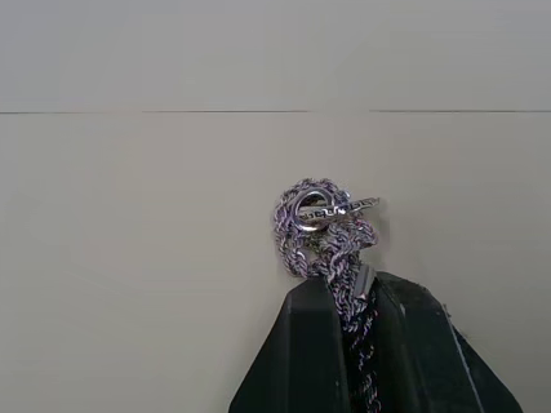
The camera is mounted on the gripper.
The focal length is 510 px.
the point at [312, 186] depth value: 0.112 metres
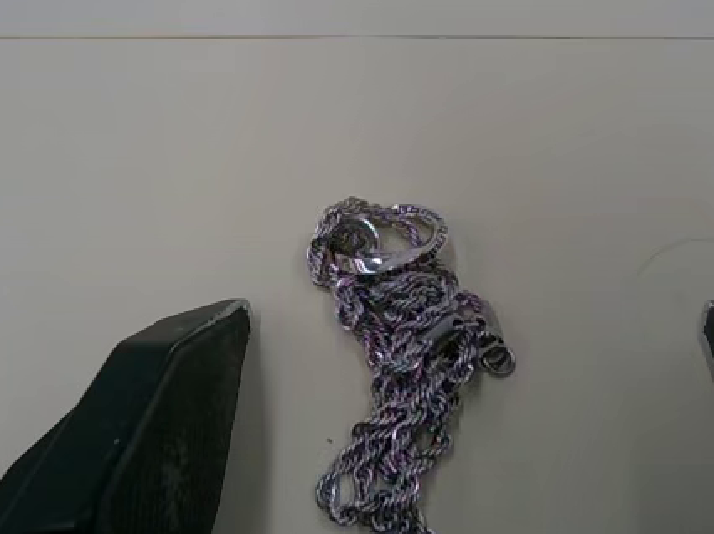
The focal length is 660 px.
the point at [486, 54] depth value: 0.145 metres
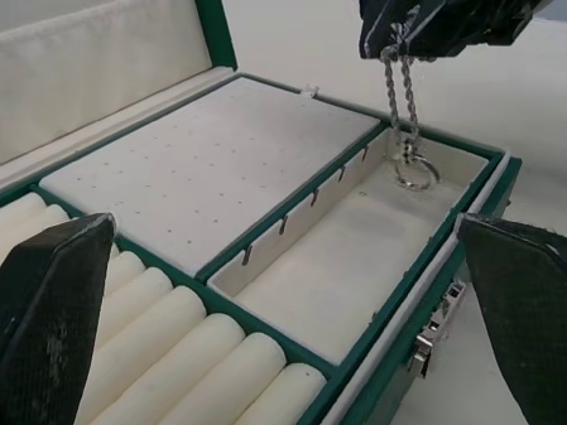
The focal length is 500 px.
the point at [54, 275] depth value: 0.069 metres
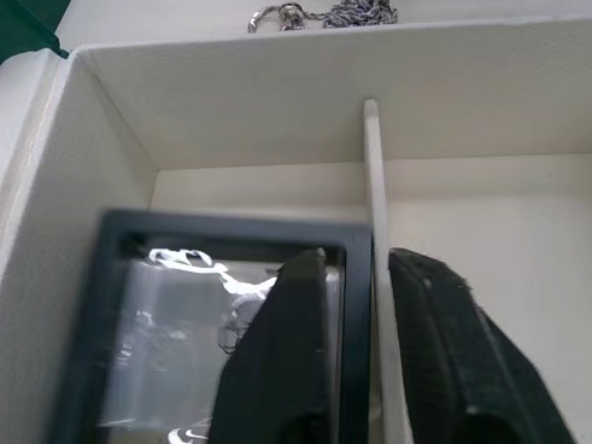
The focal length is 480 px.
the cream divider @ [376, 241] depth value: 0.107 metres
